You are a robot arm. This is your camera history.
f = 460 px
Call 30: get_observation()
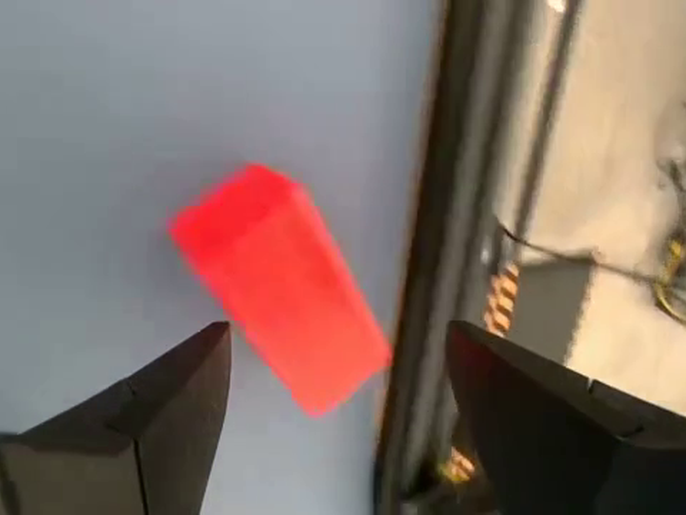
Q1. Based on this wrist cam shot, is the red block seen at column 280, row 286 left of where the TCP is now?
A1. Yes.

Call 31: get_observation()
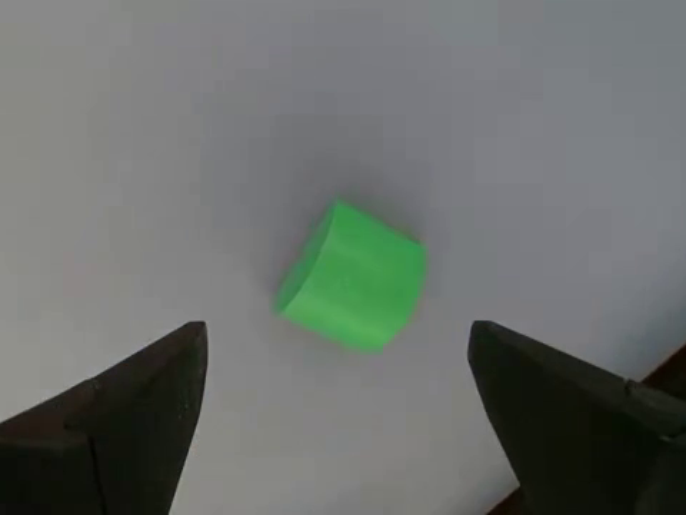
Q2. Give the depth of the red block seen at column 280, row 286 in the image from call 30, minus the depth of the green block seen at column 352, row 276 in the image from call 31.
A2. -1.0 inches.

